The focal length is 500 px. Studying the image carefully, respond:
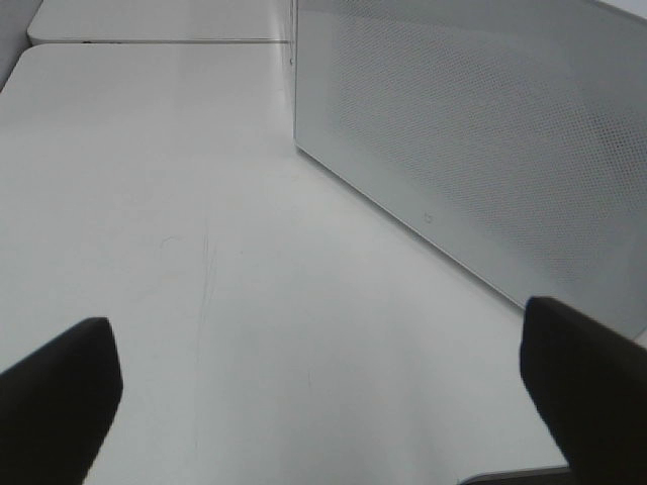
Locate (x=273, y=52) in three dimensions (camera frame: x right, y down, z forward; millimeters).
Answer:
(-65, -229, 681)

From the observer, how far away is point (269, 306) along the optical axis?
416 mm

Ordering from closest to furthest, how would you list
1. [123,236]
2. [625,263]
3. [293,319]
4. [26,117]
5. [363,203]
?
[625,263] < [293,319] < [123,236] < [363,203] < [26,117]

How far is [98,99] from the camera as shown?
59.0 cm

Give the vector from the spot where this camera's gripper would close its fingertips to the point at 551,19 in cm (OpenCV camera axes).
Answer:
(12.8, -14.3, 15.9)

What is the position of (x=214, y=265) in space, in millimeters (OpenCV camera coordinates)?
(-94, 40, 441)

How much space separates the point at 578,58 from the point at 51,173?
47.4 centimetres

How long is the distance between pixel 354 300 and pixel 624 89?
0.813 feet

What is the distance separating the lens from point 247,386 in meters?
0.371

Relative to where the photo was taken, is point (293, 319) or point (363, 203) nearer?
point (293, 319)

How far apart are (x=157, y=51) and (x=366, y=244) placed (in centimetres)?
40.9

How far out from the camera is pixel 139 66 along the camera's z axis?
64.0cm

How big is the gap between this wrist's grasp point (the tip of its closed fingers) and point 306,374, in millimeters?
273

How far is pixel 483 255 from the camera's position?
41.9 cm

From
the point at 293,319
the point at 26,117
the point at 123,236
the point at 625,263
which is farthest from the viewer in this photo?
the point at 26,117

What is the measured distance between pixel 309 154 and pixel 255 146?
0.211 ft

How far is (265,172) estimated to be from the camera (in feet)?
1.719

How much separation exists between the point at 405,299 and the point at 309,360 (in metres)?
0.100

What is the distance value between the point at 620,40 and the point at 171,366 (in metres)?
0.356

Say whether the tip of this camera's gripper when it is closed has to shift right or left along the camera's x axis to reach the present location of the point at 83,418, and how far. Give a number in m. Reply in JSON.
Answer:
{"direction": "left", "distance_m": 0.049}

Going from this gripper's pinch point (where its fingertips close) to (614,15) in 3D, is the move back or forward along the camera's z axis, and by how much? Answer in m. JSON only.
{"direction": "forward", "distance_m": 0.135}

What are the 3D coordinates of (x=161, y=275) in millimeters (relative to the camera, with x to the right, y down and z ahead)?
(-138, 47, 432)

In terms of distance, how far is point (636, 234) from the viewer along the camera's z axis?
0.306 m

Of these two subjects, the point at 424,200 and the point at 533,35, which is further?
the point at 424,200

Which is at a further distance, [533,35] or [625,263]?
[625,263]

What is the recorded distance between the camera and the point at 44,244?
0.448m

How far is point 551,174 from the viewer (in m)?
0.329
